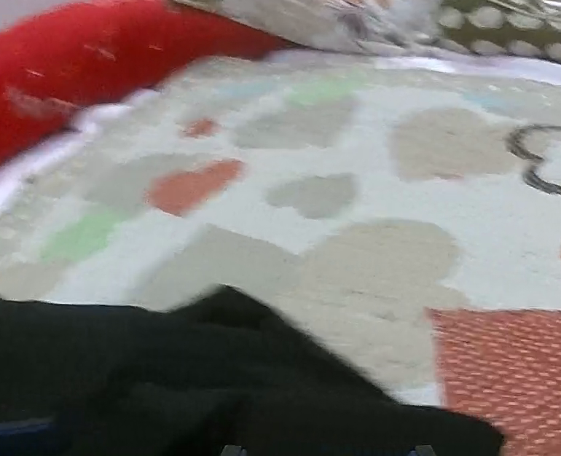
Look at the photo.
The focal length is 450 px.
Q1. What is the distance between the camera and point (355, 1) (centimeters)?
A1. 62 centimeters

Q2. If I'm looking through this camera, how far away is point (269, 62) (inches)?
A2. 28 inches

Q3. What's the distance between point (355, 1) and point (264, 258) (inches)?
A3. 20 inches

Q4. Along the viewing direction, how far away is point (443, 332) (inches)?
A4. 8 inches

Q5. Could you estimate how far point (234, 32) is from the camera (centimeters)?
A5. 72 centimeters

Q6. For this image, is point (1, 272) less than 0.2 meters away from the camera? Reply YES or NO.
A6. NO

